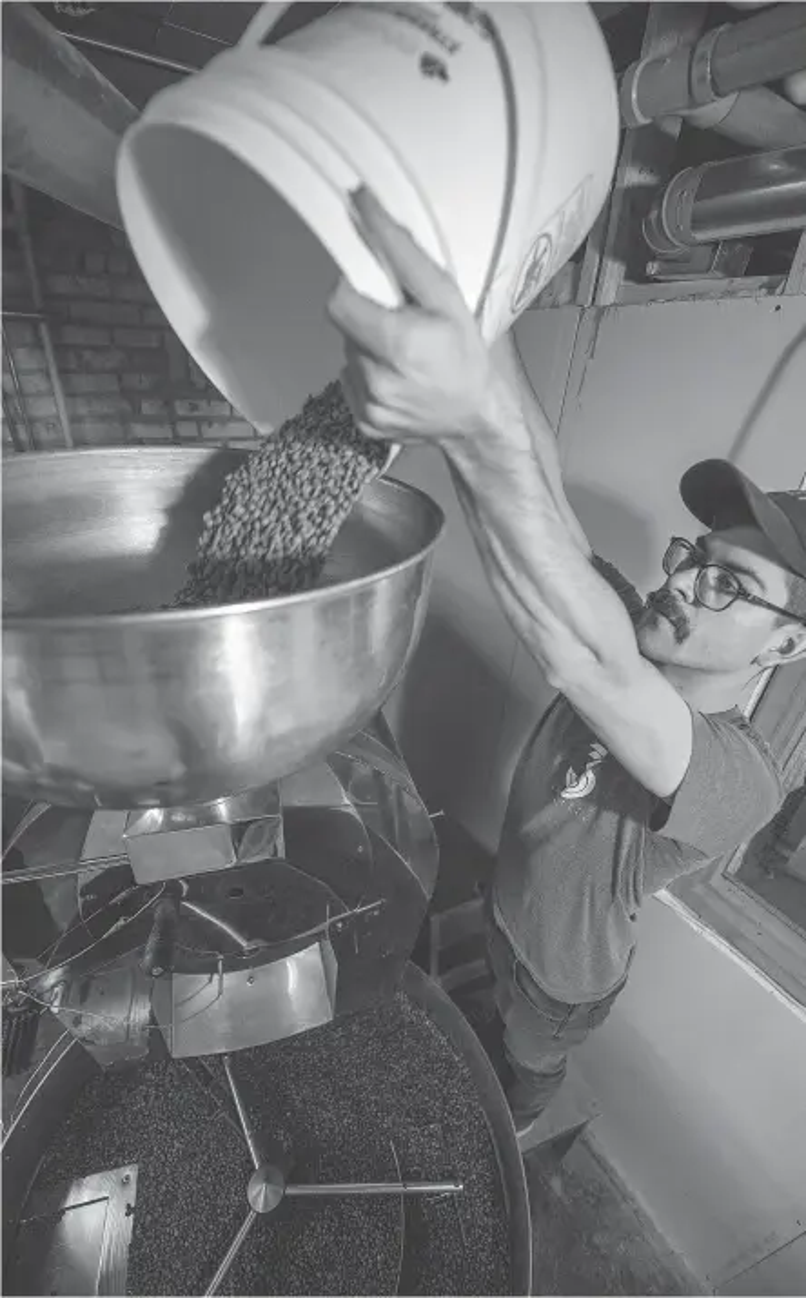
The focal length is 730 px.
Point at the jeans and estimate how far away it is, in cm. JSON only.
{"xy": [536, 1028], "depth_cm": 155.7}
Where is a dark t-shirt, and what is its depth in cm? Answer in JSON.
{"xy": [616, 839], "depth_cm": 127.5}
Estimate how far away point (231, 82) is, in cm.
50.6
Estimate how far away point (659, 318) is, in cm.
133.6
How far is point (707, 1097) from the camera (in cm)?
155.7
